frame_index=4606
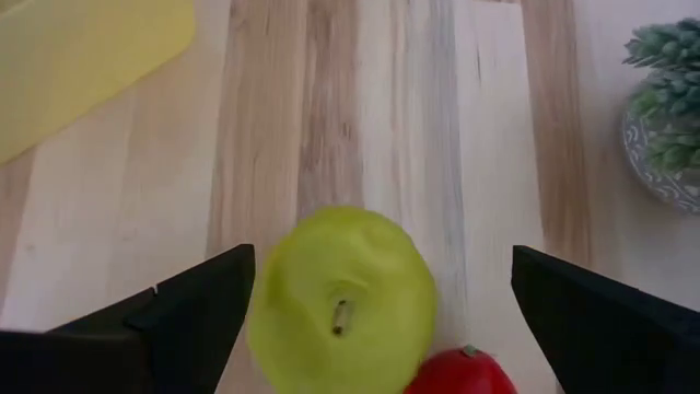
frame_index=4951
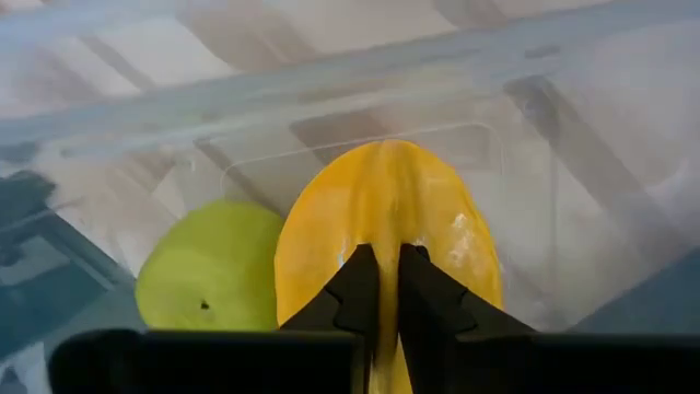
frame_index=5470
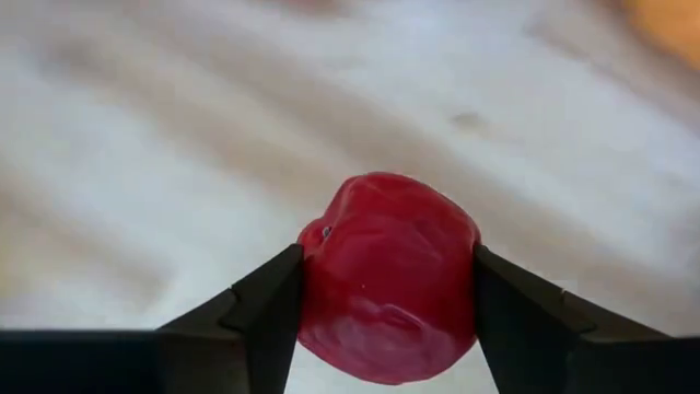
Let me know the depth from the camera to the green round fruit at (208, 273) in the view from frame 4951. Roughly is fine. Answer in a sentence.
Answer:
Looking through the camera, the green round fruit at (208, 273) in the view from frame 4951 is about 0.14 m away.
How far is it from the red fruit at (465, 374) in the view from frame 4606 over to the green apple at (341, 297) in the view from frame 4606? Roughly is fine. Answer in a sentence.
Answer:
A straight line from the red fruit at (465, 374) in the view from frame 4606 to the green apple at (341, 297) in the view from frame 4606 would be 0.07 m long.
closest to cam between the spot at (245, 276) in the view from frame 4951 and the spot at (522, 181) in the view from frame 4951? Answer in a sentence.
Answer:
In the depth comparison of the spot at (245, 276) in the view from frame 4951 and the spot at (522, 181) in the view from frame 4951, the closer one is the spot at (245, 276) in the view from frame 4951.
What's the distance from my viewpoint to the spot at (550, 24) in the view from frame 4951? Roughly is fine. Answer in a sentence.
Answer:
The distance between the lens and the spot at (550, 24) in the view from frame 4951 is 0.16 m.
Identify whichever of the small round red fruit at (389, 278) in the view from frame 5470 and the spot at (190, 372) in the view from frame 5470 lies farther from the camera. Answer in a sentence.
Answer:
In terms of distance to the camera, between the small round red fruit at (389, 278) in the view from frame 5470 and the spot at (190, 372) in the view from frame 5470 the larger belongs to the small round red fruit at (389, 278) in the view from frame 5470.
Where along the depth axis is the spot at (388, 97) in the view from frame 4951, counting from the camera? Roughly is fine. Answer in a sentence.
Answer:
The spot at (388, 97) in the view from frame 4951 is at a depth of 0.18 m.
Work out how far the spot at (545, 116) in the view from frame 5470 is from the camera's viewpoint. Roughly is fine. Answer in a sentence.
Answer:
In camera coordinates, the spot at (545, 116) in the view from frame 5470 has a depth of 0.19 m.
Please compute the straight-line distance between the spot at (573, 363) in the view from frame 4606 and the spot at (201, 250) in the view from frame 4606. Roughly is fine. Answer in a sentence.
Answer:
The distance separating the spot at (573, 363) in the view from frame 4606 and the spot at (201, 250) in the view from frame 4606 is roughly 0.16 m.
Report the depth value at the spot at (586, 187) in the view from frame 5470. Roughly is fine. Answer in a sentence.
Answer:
Measured from the camera, the spot at (586, 187) in the view from frame 5470 is 0.20 m away.
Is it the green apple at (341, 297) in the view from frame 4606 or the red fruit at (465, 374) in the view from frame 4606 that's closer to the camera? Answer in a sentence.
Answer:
Of the green apple at (341, 297) in the view from frame 4606 and the red fruit at (465, 374) in the view from frame 4606, the shallower in depth is the green apple.
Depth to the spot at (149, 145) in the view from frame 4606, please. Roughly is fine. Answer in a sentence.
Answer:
The estimated depth of the spot at (149, 145) in the view from frame 4606 from the camera is 0.18 m.
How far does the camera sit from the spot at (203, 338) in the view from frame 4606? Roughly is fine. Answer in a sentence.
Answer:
The distance from the camera to the spot at (203, 338) in the view from frame 4606 comes out to 0.08 m.
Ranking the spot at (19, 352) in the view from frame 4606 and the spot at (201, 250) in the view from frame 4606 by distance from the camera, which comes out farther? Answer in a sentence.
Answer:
Comparing the spot at (201, 250) in the view from frame 4606 and the spot at (19, 352) in the view from frame 4606, the more distant object is the spot at (201, 250) in the view from frame 4606.
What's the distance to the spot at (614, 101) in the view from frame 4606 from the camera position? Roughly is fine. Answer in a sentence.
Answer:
The estimated depth of the spot at (614, 101) in the view from frame 4606 from the camera is 0.21 m.
